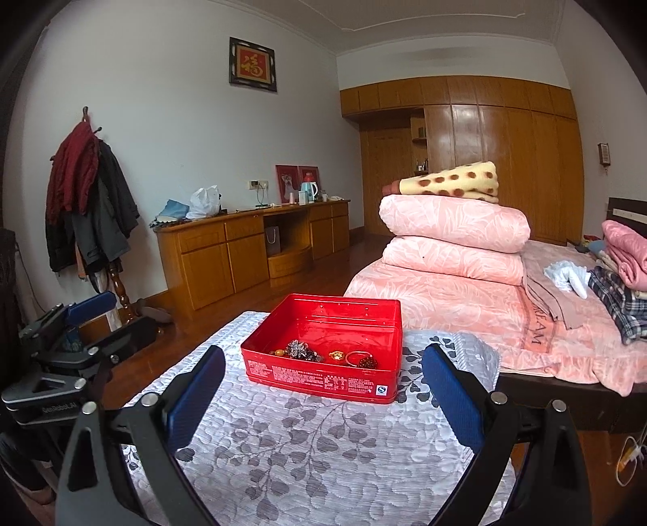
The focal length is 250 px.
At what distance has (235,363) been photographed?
17.00 inches

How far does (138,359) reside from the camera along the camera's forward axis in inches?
44.56

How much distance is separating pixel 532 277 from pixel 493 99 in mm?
3030

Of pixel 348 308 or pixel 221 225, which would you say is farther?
pixel 221 225

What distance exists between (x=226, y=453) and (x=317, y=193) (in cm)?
263.7

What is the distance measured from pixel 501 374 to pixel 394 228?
73.1 centimetres

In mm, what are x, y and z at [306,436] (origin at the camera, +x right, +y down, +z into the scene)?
(-22, 211, 279)

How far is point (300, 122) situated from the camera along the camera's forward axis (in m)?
2.758

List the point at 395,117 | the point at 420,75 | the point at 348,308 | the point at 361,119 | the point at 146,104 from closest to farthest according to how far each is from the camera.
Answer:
the point at 348,308 < the point at 146,104 < the point at 420,75 < the point at 395,117 < the point at 361,119

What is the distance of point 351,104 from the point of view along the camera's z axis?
328.3 centimetres

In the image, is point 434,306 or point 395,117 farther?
point 395,117

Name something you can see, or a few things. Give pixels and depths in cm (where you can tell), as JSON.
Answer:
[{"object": "wooden sideboard", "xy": [251, 247], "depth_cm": 192.8}, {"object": "coat stand", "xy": [89, 194]}, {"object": "silver-grey leaf-patterned cloth", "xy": [299, 449], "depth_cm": 25.7}, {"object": "open red tin", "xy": [319, 376], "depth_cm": 33.6}, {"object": "thin bangle", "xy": [356, 357]}]

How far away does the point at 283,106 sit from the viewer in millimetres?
2478

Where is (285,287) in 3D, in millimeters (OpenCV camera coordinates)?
(-313, 97, 2028)

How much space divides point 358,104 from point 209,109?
8.047 feet

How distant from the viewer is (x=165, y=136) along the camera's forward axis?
1.510 meters

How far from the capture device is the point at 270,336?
18.45 inches

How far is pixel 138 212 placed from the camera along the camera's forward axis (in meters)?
1.483
